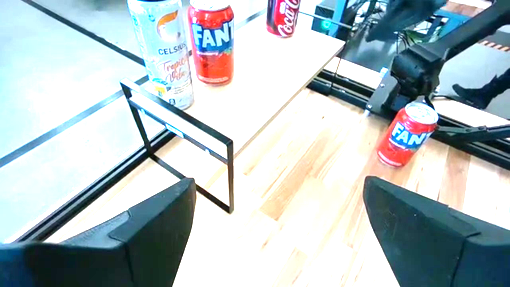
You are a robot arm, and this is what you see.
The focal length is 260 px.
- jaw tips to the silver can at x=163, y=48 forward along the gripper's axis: 226 mm
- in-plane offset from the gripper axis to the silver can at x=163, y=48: left: 121 mm, up: 60 mm
